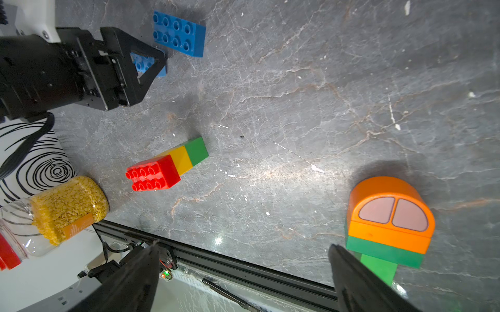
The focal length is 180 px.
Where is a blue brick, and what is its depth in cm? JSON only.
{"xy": [181, 35], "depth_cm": 20.6}
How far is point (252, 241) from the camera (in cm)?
30.9
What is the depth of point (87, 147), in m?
0.443
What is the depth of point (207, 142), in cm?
27.2
